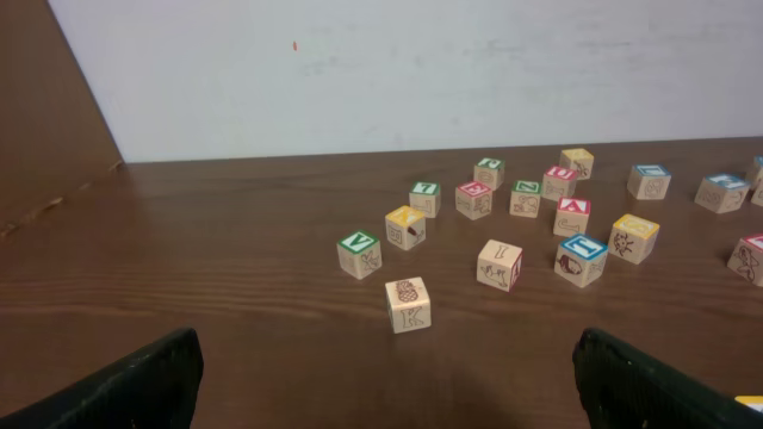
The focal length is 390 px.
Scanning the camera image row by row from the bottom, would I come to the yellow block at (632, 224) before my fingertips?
Nope

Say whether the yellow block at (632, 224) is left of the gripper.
Nope

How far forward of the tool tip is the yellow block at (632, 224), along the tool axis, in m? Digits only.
0.242

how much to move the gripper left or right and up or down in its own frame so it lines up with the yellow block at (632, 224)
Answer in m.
right: 0.227; down: 0.091

